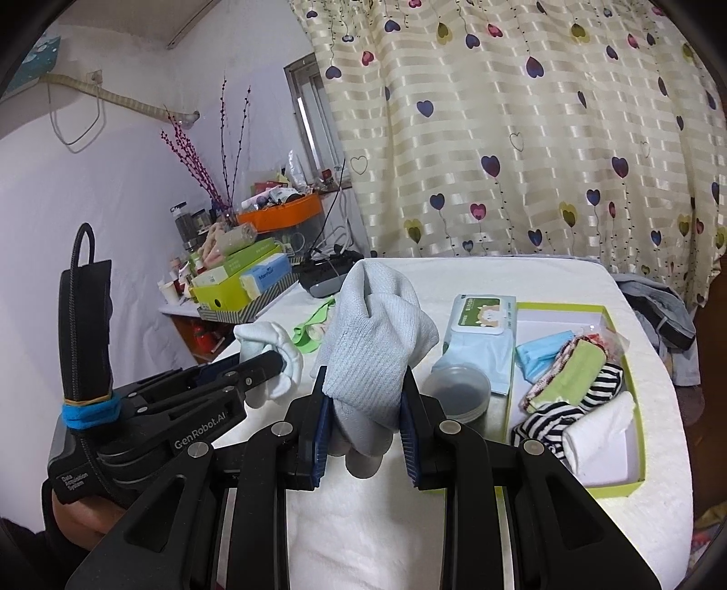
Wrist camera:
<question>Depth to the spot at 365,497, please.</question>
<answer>Roughly 0.22 meters from the viewpoint.</answer>
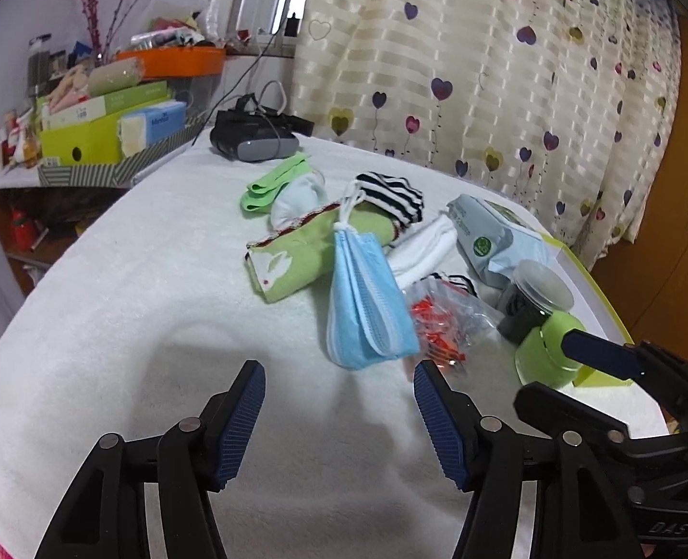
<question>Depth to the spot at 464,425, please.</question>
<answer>Roughly 0.07 meters from the viewpoint.</answer>
